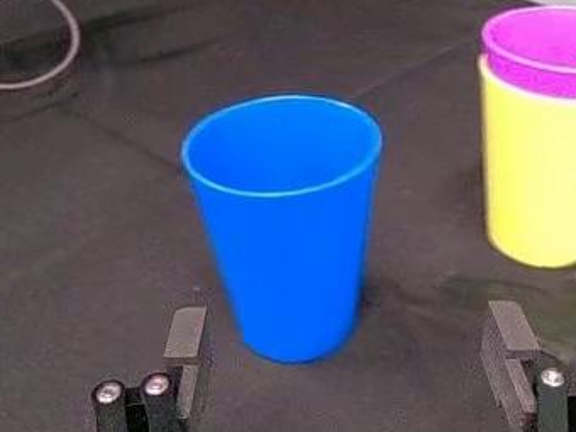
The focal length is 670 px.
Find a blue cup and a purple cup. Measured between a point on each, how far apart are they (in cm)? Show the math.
Blue cup: pixel (282, 168), depth ≈ 25.6 cm
Purple cup: pixel (563, 51), depth ≈ 27.8 cm
Offset in the image plane ≈ 12.6 cm
Depth offset = 27.8 - 25.6 = 2.2 cm
Straight-line distance = √(offset in the image plane² + depth offset²) = √(12.6² + 2.2²) = 12.8 cm
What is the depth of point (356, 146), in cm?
23.3
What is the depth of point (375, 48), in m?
0.486
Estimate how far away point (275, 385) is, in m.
0.235
